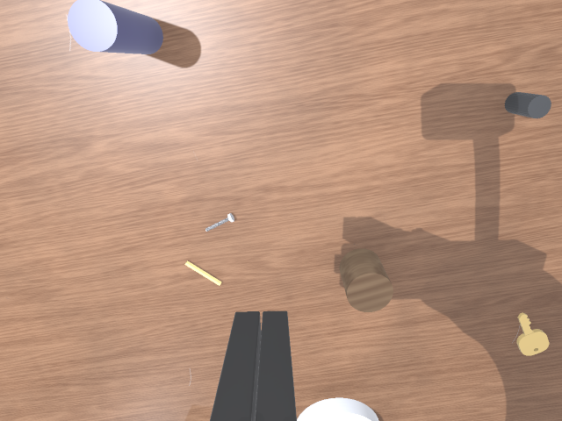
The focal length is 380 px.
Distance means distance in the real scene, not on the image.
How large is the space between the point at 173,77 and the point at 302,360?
0.278m

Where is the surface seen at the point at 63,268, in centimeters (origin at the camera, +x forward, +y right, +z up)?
(32.8, -19.0, -5.1)

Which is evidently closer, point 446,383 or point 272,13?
point 272,13

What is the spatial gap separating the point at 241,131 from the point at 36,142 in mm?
158

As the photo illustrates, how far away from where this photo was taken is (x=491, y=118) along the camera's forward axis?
278 mm

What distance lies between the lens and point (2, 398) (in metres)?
0.386

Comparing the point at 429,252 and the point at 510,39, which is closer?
the point at 510,39

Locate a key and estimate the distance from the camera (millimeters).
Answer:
[530,338], 347 millimeters

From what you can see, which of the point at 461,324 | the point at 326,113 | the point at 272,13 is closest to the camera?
the point at 272,13

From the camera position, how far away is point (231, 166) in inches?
11.54

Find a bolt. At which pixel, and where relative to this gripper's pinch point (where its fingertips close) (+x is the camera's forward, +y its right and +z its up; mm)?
(221,222), offset (161, -41, 36)

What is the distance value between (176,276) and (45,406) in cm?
21.8

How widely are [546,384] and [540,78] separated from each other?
0.298 m

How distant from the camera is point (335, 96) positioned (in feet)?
0.896

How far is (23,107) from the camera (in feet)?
0.911

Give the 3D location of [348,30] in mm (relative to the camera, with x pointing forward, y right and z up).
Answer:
(257, 46, 124)

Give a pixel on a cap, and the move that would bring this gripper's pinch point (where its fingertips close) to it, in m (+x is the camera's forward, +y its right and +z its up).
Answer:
[528,104], offset (0.103, 0.170, 0.116)

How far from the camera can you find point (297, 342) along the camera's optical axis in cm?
35.6

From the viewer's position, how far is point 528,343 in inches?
13.77

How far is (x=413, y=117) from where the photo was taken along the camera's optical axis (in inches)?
10.95

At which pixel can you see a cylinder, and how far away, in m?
(365, 281), 0.284 m
